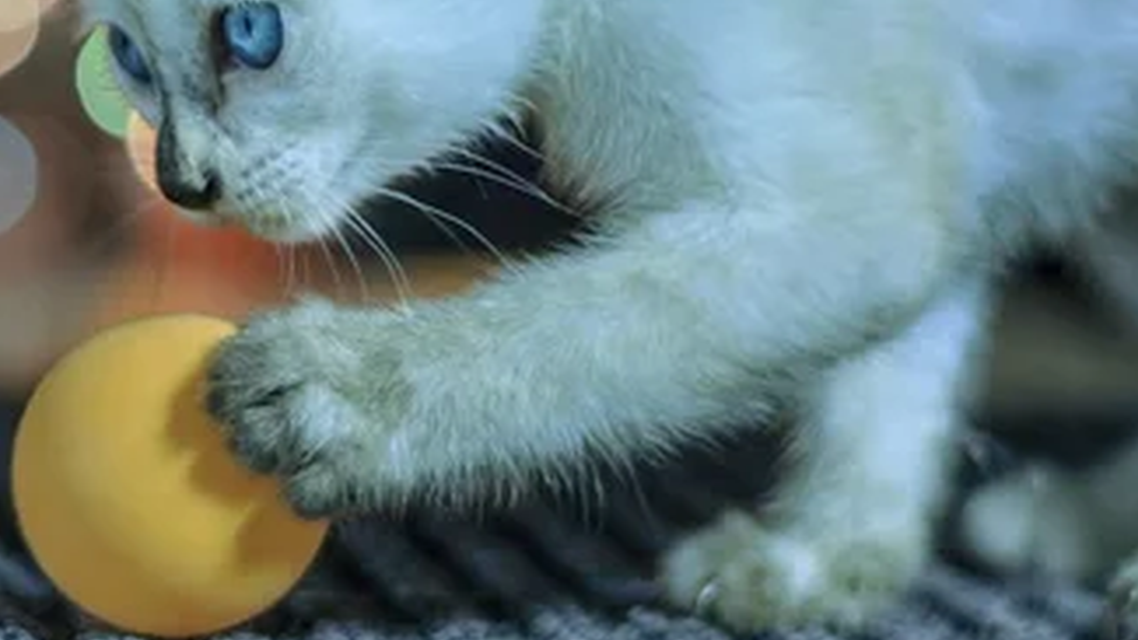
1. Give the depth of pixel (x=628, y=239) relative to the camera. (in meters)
The camera is 0.500 m from pixel (x=628, y=239).
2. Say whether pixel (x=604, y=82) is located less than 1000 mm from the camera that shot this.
yes
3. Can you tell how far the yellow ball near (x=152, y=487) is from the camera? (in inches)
Somewhere near 19.4 in.
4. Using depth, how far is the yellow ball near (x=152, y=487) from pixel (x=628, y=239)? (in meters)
0.068 m or so.
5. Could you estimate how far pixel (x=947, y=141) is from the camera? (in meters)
0.502 m from the camera.
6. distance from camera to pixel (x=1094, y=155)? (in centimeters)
Roughly 53.2 cm from the viewpoint.
